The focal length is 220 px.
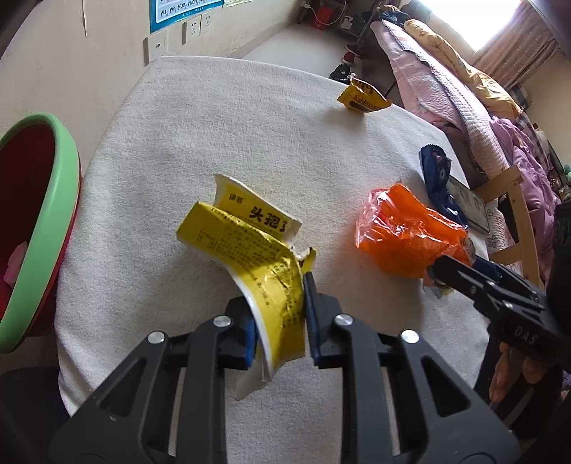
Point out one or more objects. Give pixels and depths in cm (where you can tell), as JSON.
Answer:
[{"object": "bed", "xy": [446, 82], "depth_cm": 43.7}, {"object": "bin", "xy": [46, 221]}, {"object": "table", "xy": [221, 143], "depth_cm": 17.6}, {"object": "yellow wrapper", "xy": [250, 257], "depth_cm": 9.6}]

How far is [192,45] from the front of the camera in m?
0.519

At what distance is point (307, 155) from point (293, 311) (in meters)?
0.148

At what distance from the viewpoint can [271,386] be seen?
118 millimetres

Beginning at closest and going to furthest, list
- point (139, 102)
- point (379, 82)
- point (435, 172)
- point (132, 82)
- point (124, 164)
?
1. point (124, 164)
2. point (139, 102)
3. point (435, 172)
4. point (132, 82)
5. point (379, 82)

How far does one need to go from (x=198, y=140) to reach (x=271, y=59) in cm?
124.2

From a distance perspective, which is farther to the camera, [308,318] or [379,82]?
[379,82]

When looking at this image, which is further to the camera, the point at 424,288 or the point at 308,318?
the point at 424,288

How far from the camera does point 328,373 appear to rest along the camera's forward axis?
5.16 inches

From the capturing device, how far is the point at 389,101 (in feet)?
0.760

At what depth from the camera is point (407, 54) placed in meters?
0.593

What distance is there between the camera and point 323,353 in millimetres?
64

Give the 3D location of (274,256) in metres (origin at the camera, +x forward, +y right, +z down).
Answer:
(0.101, -0.004, 0.015)

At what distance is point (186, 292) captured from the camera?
127 mm

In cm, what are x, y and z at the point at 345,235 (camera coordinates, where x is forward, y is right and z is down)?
(17.6, 5.1, 0.9)

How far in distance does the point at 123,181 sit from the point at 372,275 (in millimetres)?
218

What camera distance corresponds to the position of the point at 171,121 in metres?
0.169

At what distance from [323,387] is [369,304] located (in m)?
0.075
